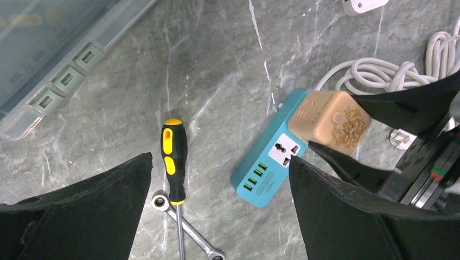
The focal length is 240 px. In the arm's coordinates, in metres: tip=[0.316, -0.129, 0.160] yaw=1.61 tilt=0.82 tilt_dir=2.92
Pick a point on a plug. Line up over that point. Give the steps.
Plug: at (329, 122)
Going straight down, the gripper lands at: (192, 132)
Error right in the picture: about 0.124 m
Error up in the picture: about 0.019 m
Picture right, in the arm's axes = (cos(yaw), sin(yaw)) = (cos(1.61), sin(1.61)) = (-0.039, 0.999)
Picture up, in the arm's axes = (-sin(yaw), cos(yaw)) = (-0.999, -0.039)
Move = error right * picture right + error up * picture up = 0.124 * (-0.039, 0.999) + 0.019 * (-0.999, -0.039) = (-0.024, 0.123) m
Goal = tip + move = (0.316, -0.129) + (-0.024, 0.123) = (0.292, -0.006) m
Distance to move = sqrt((-0.024)^2 + 0.123^2) = 0.125 m
Lined up to begin with (within 0.02 m)? 0.125 >= 0.02, so no
